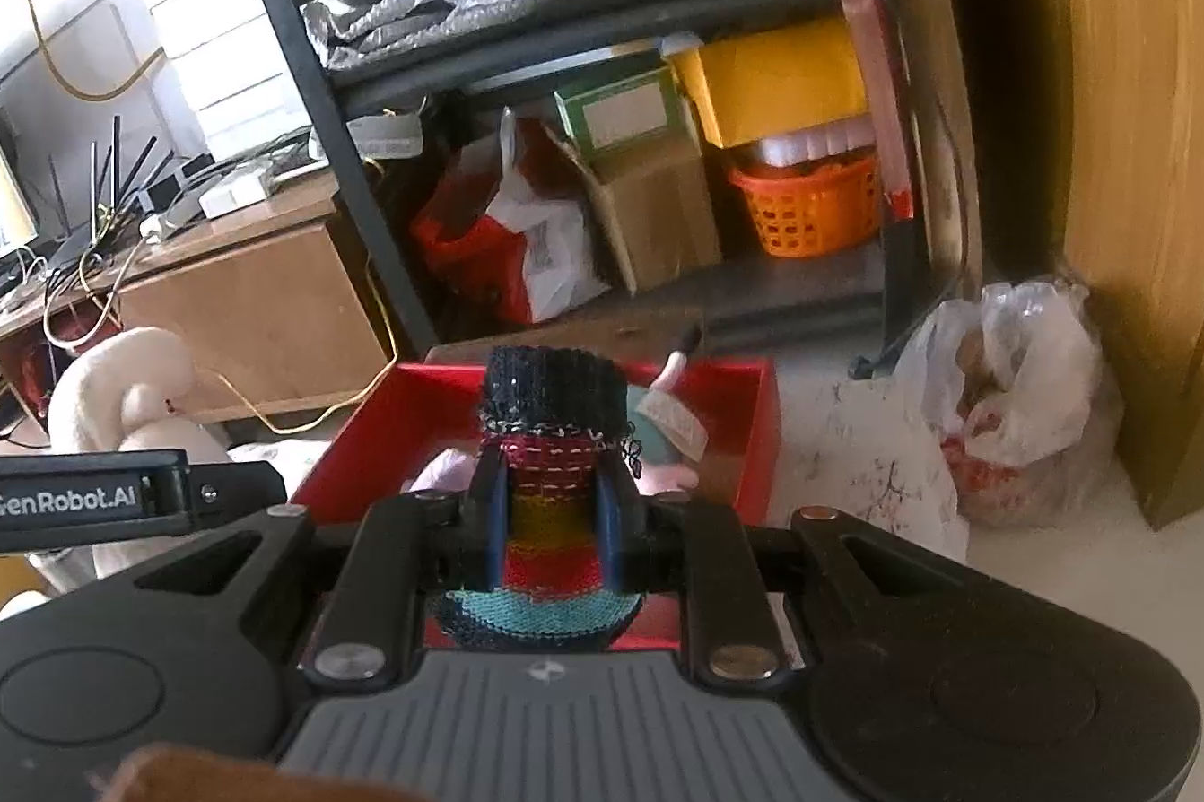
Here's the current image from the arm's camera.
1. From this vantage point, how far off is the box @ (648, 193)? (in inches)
30.0 in or so.
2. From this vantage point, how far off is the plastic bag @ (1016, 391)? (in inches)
18.7 in or so.
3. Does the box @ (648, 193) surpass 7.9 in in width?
no
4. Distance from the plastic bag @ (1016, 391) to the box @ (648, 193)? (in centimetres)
The distance is about 45.8 cm.
